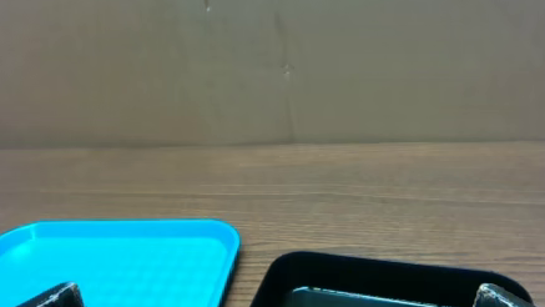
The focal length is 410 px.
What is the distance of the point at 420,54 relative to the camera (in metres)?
0.553

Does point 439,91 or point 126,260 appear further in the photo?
point 439,91

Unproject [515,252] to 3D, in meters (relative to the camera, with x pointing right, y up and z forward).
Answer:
(0.225, -0.092, 0.369)

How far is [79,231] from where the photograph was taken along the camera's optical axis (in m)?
0.481

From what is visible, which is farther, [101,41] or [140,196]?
[101,41]

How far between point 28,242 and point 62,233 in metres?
0.043

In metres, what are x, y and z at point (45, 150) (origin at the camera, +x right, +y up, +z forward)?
(-0.444, 0.006, 0.792)

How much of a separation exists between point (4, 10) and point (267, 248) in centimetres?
62.2

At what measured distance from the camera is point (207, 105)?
67.0cm

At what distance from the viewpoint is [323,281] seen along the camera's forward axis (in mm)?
343

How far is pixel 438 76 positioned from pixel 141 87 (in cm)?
46.9

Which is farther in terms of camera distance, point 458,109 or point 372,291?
point 458,109

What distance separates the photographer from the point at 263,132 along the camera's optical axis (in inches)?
26.43

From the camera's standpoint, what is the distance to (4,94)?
77.5cm

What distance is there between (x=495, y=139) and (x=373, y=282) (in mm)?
373

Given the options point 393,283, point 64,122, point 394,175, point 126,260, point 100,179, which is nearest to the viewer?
point 393,283

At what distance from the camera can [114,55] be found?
66.9 centimetres

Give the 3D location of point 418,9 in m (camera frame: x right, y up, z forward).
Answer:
(0.191, 0.189, 0.528)

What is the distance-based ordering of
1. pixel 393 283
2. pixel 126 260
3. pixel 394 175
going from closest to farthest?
pixel 393 283 < pixel 126 260 < pixel 394 175

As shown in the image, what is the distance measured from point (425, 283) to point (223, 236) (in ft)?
0.682

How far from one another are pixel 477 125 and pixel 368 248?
0.301 m

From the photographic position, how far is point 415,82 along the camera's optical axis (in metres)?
0.573

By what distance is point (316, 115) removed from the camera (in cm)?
63.5
